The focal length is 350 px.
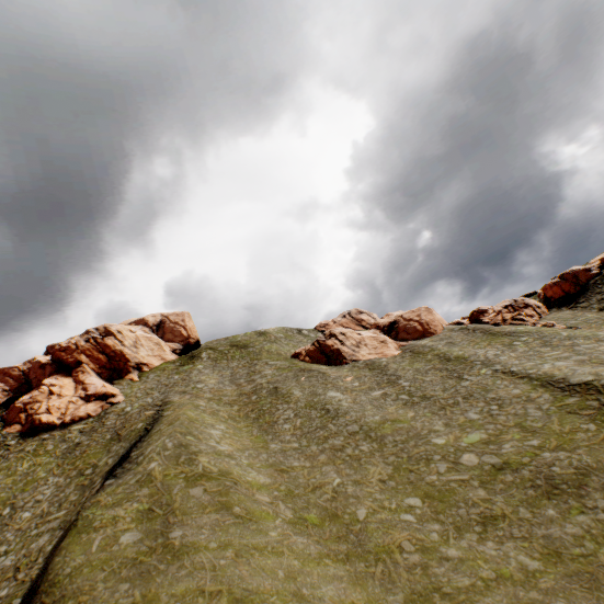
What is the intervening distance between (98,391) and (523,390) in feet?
180

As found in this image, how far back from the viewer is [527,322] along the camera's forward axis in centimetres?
4895

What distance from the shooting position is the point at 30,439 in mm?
45722

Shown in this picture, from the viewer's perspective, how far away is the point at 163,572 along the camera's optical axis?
16.4 m

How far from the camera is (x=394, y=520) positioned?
20495 millimetres

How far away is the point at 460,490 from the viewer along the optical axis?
21.7 metres

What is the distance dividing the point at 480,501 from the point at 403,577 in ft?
23.7

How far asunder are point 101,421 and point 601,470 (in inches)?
2106

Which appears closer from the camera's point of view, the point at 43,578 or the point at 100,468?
the point at 43,578

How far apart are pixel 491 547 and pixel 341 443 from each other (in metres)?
14.5

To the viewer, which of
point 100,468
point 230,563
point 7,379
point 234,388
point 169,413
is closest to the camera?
point 230,563

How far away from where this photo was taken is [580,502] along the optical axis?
59.7ft

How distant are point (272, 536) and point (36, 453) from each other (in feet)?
127

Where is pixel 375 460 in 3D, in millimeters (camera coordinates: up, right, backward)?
(-12747, 5834, -27007)

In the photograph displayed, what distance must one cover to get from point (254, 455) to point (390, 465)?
1145cm

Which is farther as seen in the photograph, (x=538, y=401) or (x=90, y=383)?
(x=90, y=383)

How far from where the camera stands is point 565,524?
17354 mm

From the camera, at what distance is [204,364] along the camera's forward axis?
2428 inches

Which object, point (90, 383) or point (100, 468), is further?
point (90, 383)

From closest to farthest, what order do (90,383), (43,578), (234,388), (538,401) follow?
(43,578), (538,401), (234,388), (90,383)

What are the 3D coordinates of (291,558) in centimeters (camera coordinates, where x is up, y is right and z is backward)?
(-1358, -57, -1772)

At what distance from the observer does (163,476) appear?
24.6 meters

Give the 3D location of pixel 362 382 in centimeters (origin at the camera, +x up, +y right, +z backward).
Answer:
(-1051, 775, -4428)
